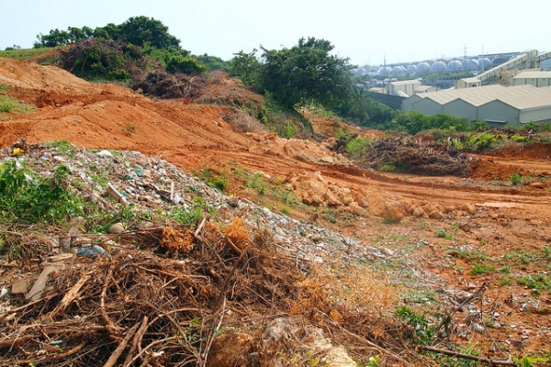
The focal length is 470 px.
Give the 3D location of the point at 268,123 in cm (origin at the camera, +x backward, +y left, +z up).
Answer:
(-1908, 28, 246)

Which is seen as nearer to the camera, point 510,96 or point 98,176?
point 98,176

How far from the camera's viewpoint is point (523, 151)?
1551cm

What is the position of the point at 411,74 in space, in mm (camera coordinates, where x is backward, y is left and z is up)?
(-76625, -22374, 17854)

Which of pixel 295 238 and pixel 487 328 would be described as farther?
pixel 295 238

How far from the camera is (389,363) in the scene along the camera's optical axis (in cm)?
412

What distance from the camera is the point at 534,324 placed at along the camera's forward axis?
18.8ft

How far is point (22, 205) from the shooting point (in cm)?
542

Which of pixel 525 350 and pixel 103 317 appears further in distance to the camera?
pixel 525 350

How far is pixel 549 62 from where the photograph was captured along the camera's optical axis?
222 feet

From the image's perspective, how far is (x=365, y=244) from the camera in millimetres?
8250

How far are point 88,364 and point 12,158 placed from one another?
15.4 feet

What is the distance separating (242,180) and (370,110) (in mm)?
21573

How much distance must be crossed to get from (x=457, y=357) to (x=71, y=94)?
13.4 meters

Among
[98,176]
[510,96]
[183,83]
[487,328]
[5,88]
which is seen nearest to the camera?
[487,328]

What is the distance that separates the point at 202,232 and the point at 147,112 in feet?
31.1

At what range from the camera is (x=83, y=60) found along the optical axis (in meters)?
21.0

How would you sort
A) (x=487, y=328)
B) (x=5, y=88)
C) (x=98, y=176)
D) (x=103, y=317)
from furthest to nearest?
(x=5, y=88), (x=98, y=176), (x=487, y=328), (x=103, y=317)

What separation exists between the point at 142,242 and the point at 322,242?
10.9ft

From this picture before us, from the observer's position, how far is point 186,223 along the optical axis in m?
5.62

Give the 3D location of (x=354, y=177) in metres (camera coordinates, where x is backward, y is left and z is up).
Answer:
(-12.59, -2.12, 0.16)

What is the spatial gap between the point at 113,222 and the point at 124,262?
130cm

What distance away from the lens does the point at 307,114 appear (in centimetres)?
2577
